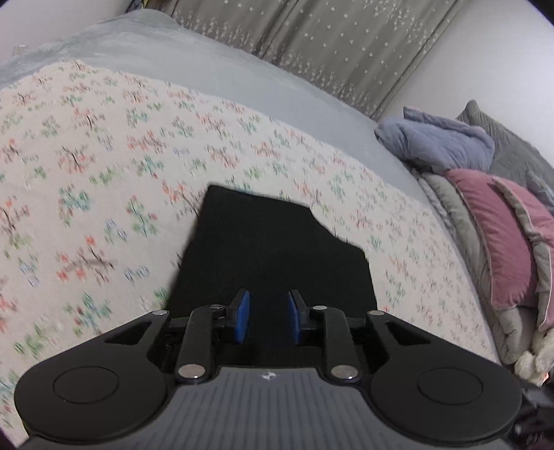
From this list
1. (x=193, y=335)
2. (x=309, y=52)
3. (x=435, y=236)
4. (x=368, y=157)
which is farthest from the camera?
(x=309, y=52)

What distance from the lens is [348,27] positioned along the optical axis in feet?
5.55

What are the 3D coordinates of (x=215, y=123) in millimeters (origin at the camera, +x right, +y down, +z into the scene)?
(-104, -175, 412)

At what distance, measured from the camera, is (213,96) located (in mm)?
492

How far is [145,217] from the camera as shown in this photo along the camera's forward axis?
23.8 cm

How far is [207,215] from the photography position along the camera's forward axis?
10.88 inches

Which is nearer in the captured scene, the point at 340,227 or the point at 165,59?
the point at 340,227

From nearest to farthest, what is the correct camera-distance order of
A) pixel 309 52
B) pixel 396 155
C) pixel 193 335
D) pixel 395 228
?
pixel 193 335
pixel 395 228
pixel 396 155
pixel 309 52

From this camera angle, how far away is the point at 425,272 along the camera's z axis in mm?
465

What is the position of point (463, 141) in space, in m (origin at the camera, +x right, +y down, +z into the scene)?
(0.969, -0.449, 1.036)

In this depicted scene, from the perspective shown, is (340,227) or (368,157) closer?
(340,227)

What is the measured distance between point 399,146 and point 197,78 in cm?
86.3

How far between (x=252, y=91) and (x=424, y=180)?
768mm

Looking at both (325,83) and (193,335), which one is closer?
(193,335)

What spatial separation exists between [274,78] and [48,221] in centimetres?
93.8

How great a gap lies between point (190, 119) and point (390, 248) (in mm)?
412

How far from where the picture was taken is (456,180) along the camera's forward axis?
82.8 cm

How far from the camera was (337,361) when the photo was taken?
0.206 ft

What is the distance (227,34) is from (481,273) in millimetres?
2288

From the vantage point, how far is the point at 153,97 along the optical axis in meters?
0.38

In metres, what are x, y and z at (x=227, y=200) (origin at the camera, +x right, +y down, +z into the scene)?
(-0.059, -0.029, 0.305)

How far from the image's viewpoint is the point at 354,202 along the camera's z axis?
0.48 meters

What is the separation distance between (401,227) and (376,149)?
1.658ft
